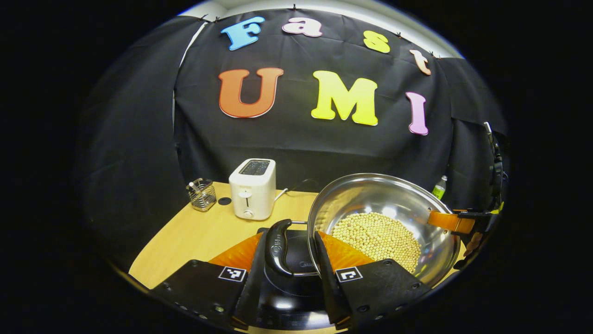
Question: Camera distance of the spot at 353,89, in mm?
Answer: around 593 millimetres

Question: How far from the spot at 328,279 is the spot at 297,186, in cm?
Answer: around 71.3 centimetres

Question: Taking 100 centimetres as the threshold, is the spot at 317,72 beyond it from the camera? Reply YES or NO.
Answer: NO

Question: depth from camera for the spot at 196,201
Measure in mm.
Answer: around 422 millimetres

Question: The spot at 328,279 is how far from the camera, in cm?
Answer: around 5.9 centimetres

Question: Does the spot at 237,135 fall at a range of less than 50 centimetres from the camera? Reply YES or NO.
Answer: NO

